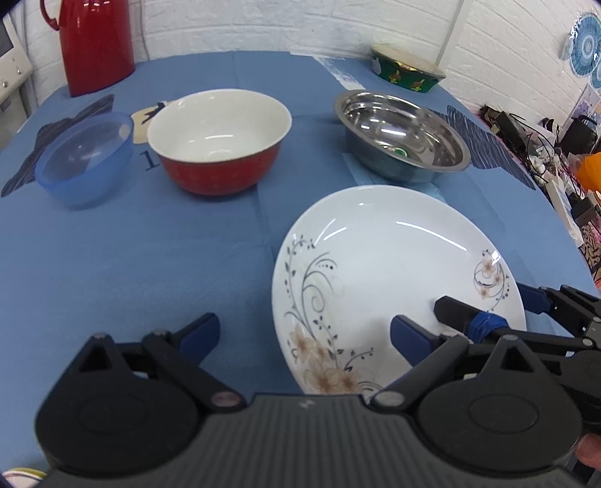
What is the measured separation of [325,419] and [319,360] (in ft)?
0.288

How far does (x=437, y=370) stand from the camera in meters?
0.070

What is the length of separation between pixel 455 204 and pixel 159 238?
270mm

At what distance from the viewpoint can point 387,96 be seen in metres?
0.272

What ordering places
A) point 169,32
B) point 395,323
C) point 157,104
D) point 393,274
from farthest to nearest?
point 169,32 → point 157,104 → point 393,274 → point 395,323

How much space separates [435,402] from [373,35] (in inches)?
25.83

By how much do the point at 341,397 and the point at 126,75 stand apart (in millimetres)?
546

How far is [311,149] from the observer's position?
10.35 inches

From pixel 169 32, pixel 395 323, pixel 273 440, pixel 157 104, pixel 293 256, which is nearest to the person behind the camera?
pixel 273 440

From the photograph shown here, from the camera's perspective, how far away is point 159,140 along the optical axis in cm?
17.2

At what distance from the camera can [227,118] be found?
0.219 meters

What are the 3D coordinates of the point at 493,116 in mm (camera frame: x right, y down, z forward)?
(555, -405, 646)

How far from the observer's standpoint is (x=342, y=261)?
18.4cm

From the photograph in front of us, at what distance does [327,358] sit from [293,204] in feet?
0.399

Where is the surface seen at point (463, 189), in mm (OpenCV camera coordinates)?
(173, -68, 278)

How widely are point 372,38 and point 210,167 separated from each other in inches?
21.73

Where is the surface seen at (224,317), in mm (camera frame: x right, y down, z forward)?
(-51, 40, 157)

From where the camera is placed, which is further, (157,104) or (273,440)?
(157,104)

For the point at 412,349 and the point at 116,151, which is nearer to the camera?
the point at 412,349

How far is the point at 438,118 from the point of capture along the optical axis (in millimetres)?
274

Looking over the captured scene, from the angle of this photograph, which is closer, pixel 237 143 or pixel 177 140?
pixel 177 140

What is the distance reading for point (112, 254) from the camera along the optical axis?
0.163 m

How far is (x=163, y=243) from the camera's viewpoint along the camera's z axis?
0.579 ft
